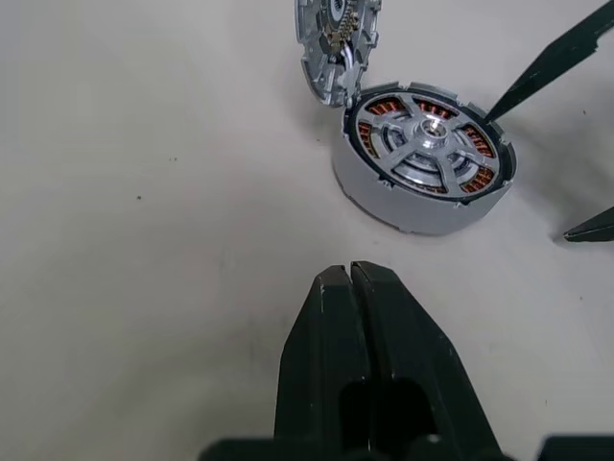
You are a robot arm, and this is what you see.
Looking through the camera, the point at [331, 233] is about 0.172 m away.
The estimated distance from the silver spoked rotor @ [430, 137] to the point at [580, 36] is 0.077 m.
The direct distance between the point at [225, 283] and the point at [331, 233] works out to 0.053 m.
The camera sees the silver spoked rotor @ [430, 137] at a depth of 0.183 m.
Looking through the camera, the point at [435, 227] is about 0.176 m away.
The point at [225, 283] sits 0.148 m from the camera.
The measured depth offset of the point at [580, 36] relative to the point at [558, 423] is 0.024 m.
